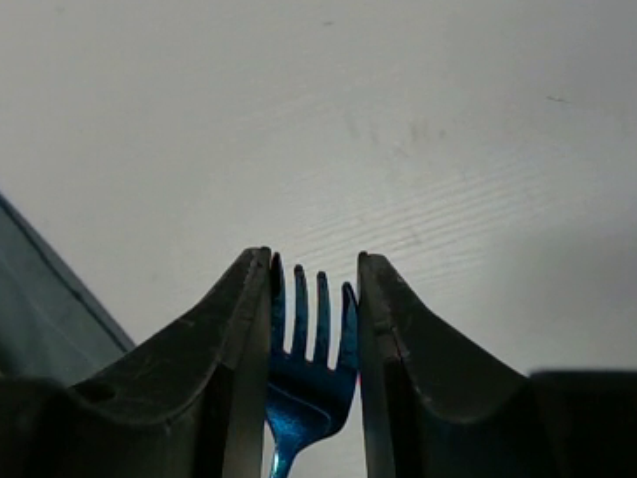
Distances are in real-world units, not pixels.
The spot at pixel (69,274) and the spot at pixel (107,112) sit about 9.8 cm from each other.
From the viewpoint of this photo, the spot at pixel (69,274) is 41.1 cm away.
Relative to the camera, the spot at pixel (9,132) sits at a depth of 42.7 cm.
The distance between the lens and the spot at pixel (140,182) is 39.3 cm.
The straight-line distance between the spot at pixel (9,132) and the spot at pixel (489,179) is 29.6 cm.
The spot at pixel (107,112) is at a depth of 40.0 cm.
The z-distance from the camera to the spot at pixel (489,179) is 32.4 cm.
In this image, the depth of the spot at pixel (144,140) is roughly 39.1 cm.
